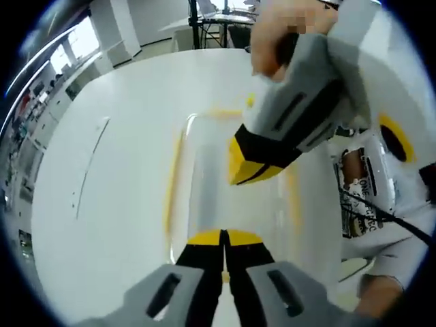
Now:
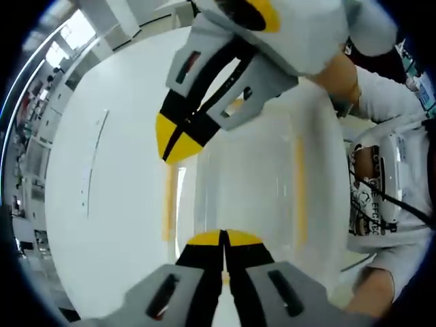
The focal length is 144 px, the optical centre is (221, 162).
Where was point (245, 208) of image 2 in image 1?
[242, 211]
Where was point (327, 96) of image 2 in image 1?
hidden
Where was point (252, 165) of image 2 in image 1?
hidden
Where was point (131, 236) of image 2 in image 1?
[123, 240]
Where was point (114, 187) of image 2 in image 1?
[109, 190]
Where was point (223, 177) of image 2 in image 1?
[220, 183]
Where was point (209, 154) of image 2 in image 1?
[207, 162]
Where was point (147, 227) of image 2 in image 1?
[141, 231]
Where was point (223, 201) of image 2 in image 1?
[221, 205]
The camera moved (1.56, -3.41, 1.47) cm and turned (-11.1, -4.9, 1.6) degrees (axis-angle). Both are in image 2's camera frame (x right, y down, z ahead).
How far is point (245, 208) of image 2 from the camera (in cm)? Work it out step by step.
In image 1: (242, 211)
Lens distortion: small
Without the rotation = (242, 211) rotated by (11.1, 4.9, -1.6) degrees = (255, 181)
Parallax in y = 181 - 208 = -27 px
Pixels from centre = 181 - 162 = 19 px
Depth = (focal length · move down - pixels from centre · move ahead) / parallax = (144 · (-3.41) - 19 · 1.47) / (-27) = (-491.04 - 27.93) / (-27) = -518.97 / (-27) = 19.2 cm
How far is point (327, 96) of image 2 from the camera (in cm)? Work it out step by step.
In image 1: hidden, so can't triangulate
Estimated depth ≈ 23.1 cm
